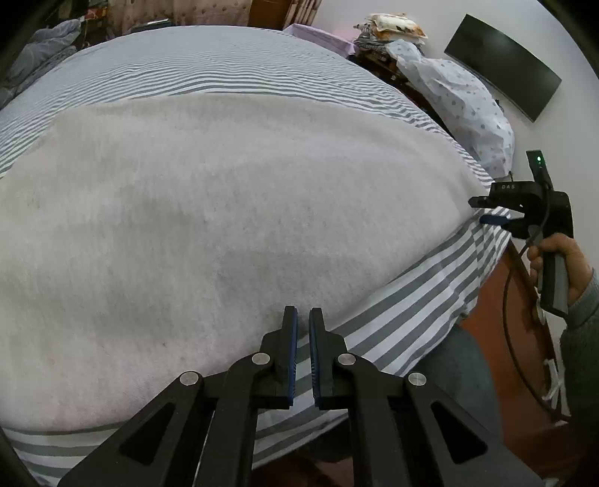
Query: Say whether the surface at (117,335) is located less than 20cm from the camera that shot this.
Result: yep
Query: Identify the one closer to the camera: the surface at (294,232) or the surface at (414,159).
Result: the surface at (294,232)
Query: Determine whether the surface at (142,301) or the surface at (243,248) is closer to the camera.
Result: the surface at (142,301)
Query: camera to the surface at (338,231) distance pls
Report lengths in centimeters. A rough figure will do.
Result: 14cm
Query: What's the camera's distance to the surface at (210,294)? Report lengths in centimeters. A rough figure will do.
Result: 10cm
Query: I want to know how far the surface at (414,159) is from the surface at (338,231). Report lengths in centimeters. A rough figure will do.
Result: 17cm
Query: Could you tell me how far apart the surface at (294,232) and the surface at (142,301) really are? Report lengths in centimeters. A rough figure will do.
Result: 9cm
